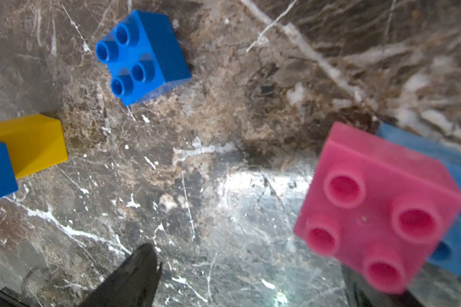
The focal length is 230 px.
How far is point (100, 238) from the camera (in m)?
0.203
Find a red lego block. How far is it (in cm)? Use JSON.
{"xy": [385, 202], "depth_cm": 5.7}
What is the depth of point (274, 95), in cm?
10.4
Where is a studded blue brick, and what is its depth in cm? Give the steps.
Location: (141, 53)
Edge pixels: (109, 69), (176, 40)
Size in the image = sqrt((176 - 109)^2 + (69 - 40)^2) = 73 px
Actual size: about 3.6 cm
Distance = focal length * actual size / size in the image = 230 * 3.6 / 73 = 11.3 cm
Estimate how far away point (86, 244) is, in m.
0.217
